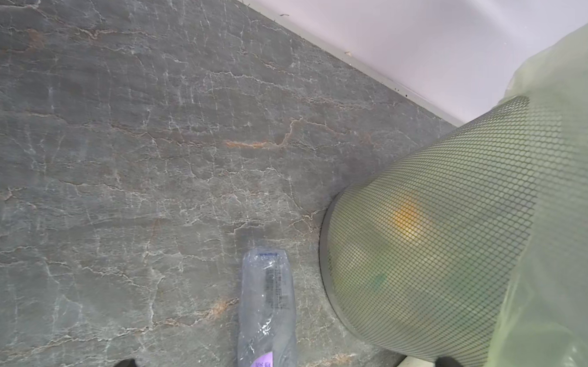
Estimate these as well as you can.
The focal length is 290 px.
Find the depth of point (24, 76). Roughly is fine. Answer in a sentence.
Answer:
It's roughly 25 centimetres from the lens.
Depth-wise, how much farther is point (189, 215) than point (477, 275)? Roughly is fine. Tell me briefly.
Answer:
Approximately 9 centimetres.
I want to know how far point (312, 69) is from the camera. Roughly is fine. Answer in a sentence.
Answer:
The camera is 45 centimetres from point (312, 69).
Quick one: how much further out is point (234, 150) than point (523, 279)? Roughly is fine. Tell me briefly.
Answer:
Just about 17 centimetres.
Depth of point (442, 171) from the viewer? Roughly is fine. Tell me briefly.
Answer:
26 centimetres, roughly.
